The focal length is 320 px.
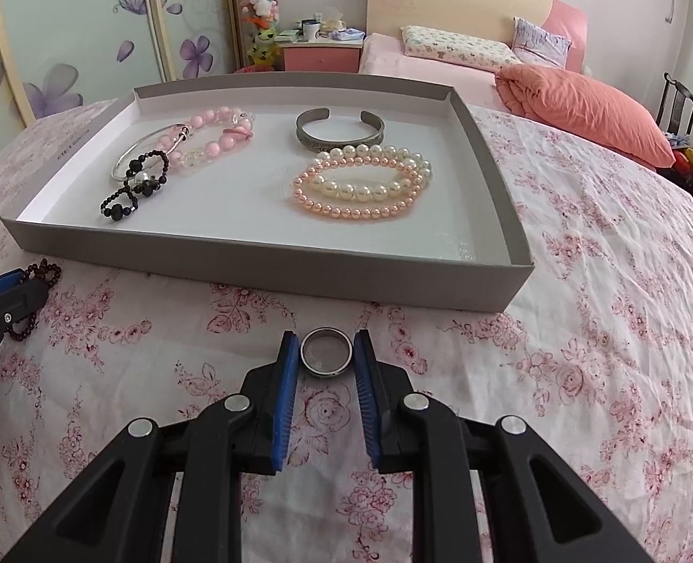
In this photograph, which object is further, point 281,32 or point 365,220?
point 281,32

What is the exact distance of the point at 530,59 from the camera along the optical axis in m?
1.298

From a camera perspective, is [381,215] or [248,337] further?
[381,215]

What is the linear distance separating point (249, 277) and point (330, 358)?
0.158ft

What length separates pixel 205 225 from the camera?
6.56 inches

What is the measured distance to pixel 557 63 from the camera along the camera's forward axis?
1.318 meters

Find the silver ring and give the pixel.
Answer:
(326,346)

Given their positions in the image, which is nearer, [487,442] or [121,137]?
[487,442]

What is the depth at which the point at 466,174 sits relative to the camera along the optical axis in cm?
19.6

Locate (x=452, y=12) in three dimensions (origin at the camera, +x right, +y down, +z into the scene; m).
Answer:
(0.673, -1.577, 1.341)

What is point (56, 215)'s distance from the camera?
0.170 m

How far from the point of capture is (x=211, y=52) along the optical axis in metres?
1.417

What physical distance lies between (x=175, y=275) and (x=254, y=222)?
0.052m

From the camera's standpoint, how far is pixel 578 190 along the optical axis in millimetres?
211

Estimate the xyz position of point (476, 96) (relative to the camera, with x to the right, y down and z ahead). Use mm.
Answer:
(526, -713, 1042)

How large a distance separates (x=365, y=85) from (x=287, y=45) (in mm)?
1687

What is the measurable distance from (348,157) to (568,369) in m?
0.181

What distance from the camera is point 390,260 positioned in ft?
0.375
